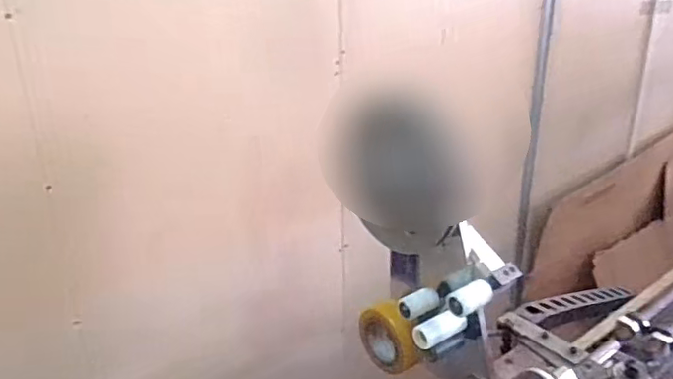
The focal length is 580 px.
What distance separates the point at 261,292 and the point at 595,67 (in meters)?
1.32

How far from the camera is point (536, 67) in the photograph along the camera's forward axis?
5.341ft

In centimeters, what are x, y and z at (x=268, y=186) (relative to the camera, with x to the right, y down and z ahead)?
(-15.1, -0.8, 128.6)

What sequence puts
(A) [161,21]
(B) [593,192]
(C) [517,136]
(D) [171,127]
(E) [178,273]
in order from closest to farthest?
(A) [161,21]
(D) [171,127]
(E) [178,273]
(C) [517,136]
(B) [593,192]

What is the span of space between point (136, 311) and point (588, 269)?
1617 mm

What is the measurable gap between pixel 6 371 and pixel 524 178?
4.585 feet

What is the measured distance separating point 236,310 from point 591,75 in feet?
4.49

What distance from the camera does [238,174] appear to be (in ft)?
4.10

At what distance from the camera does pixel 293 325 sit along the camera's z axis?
145.3cm

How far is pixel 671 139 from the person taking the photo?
2.20 meters

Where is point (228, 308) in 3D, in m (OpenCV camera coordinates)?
(-0.258, 0.284, 1.372)

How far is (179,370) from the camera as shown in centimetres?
135.3

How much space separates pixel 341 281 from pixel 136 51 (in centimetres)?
71.7

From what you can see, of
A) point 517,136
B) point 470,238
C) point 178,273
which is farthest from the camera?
point 517,136

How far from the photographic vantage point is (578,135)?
1953mm

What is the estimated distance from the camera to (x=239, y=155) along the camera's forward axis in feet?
4.02

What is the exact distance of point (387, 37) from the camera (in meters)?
1.23

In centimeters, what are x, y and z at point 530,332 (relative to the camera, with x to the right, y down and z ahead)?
(35.7, 26.3, 106.0)

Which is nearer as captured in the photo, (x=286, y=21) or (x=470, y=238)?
(x=470, y=238)

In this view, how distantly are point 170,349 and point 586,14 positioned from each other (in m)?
1.57

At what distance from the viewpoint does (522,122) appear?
1647 mm

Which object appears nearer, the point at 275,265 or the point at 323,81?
the point at 323,81

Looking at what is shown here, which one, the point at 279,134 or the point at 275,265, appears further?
the point at 275,265
